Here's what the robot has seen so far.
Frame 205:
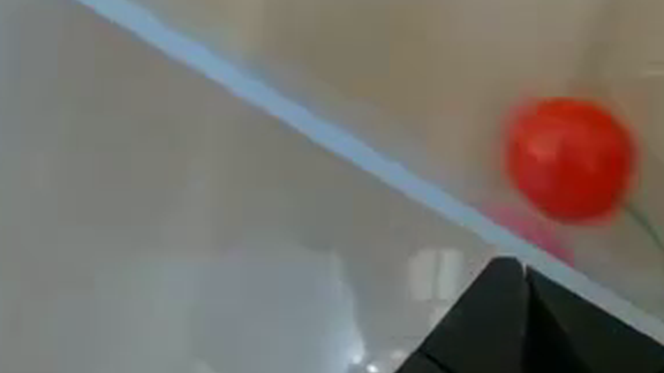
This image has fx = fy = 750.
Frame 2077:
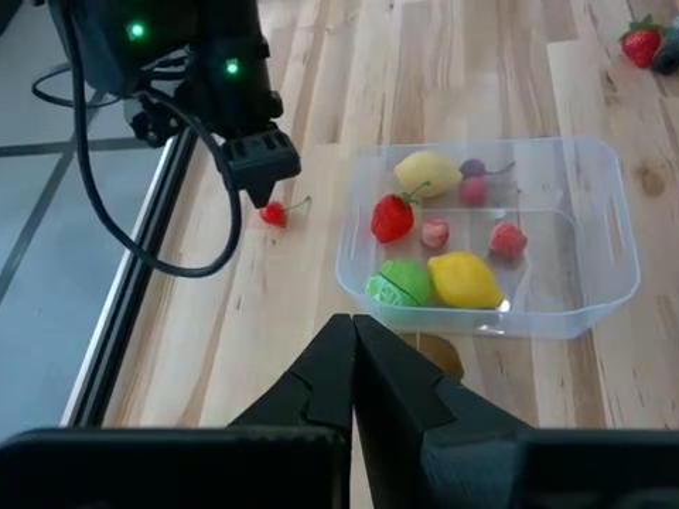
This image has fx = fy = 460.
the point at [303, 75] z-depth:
57.3 cm
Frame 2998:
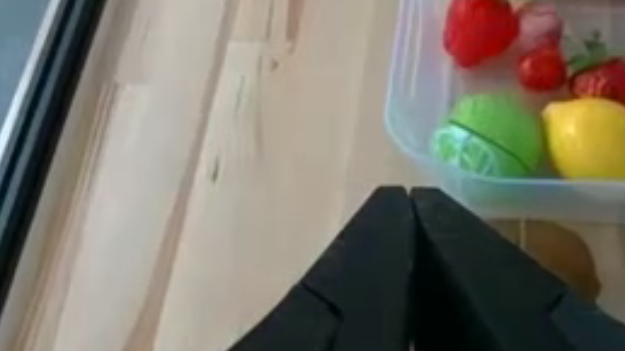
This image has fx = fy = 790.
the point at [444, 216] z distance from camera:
9.5 cm
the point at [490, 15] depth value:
41.3 cm
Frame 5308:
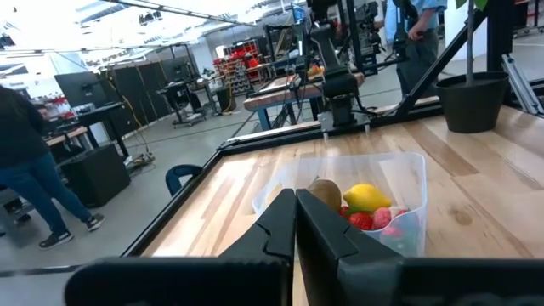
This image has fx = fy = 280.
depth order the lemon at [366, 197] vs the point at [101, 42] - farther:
the point at [101, 42]
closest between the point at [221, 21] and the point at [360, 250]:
the point at [360, 250]
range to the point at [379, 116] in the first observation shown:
14.4 cm
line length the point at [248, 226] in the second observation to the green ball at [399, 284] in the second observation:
18.1 cm
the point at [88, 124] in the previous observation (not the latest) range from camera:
47.4 cm
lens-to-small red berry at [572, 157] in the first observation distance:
13.9 cm
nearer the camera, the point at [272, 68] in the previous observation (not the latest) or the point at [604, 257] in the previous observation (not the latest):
the point at [604, 257] in the previous observation (not the latest)
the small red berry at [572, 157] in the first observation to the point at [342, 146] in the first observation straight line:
4.5 cm
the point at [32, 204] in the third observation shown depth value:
46.2 cm
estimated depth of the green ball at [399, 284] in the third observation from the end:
37.1 cm
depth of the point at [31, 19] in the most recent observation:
396.6 cm
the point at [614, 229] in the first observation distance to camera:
14.7 cm
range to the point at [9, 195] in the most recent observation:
268.3 cm
